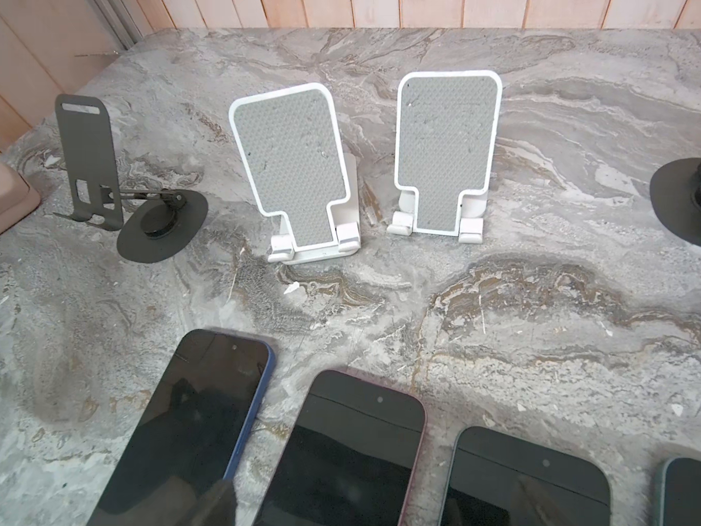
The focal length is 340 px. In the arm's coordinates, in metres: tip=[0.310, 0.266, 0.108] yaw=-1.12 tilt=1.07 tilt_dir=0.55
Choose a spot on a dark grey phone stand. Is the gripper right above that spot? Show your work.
Dark grey phone stand: pixel (158, 231)
Where the gripper would land: (400, 517)
Error right in the image ~ -0.204 m
Error up in the image ~ 0.211 m
Image right, in the arm's axes = (cos(yaw), sin(yaw)) = (cos(-1.12), sin(-1.12)) = (0.436, -0.900)
Image up, in the arm's axes = (-sin(yaw), cos(yaw)) = (0.900, 0.436)
Move = error right * image right + error up * image up = -0.204 * (0.436, -0.900) + 0.211 * (0.900, 0.436) = (0.101, 0.276) m
New position = tip + move = (0.310, 0.266) + (0.101, 0.276) = (0.411, 0.542) m
Length of the move = sqrt(0.101**2 + 0.276**2) = 0.294 m
Lined up (within 0.02 m)? 0.294 >= 0.02, so no
